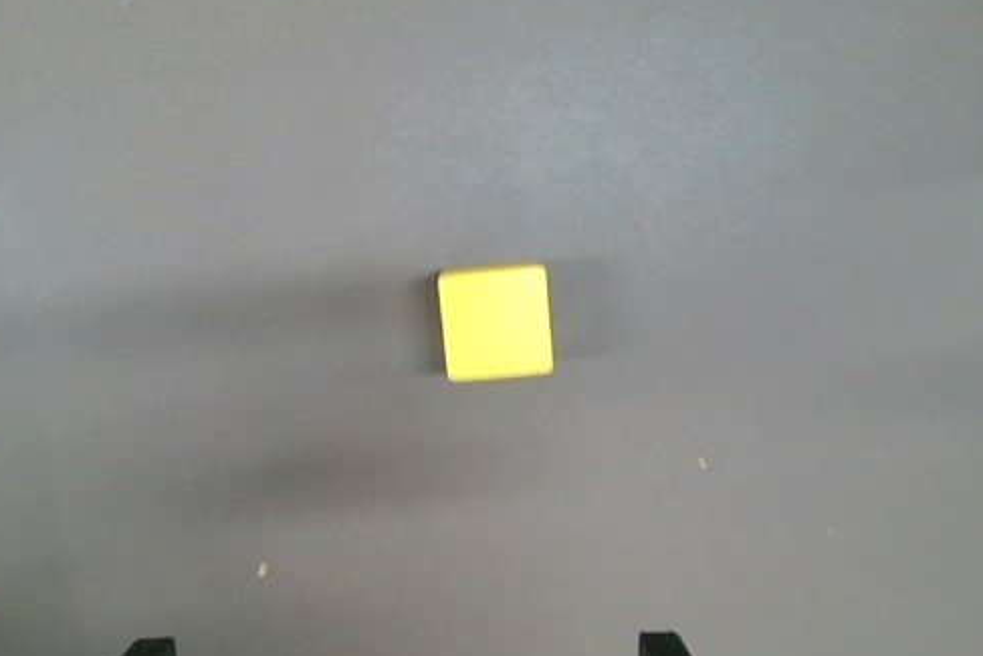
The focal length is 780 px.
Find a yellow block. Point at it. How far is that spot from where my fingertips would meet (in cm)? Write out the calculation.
Where the fingertips would meet: at (409, 648), depth ≈ 16.4 cm
Yellow block: at (493, 309), depth ≈ 36.1 cm
Ahead = object depth − fingertip depth = 36.1 − 16.4 = 19.7 cm
Right of the fingertips ≈ 2.6 cm
Down from the fingertips ≈ -8.5 cm
Straight-line distance = √(ahead² + right² + down²) = √(19.7² + 2.6² + (-8.5)²) = 21.6 cm
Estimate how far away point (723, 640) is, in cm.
44.0
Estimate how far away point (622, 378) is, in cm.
41.4
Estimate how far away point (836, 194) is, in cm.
39.4
